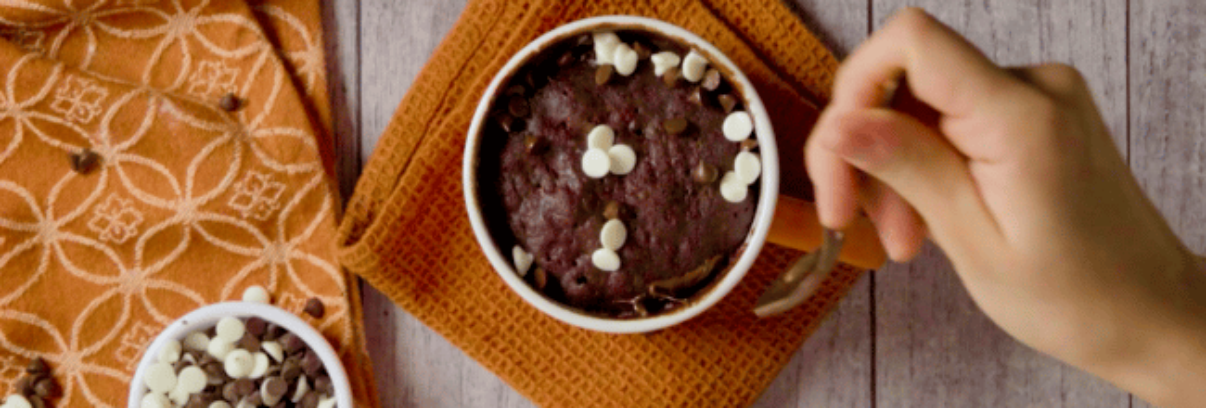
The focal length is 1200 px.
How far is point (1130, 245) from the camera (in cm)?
30.0
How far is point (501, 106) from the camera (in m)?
0.373
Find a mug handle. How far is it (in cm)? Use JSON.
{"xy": [809, 234], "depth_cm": 36.9}
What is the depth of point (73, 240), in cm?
42.3
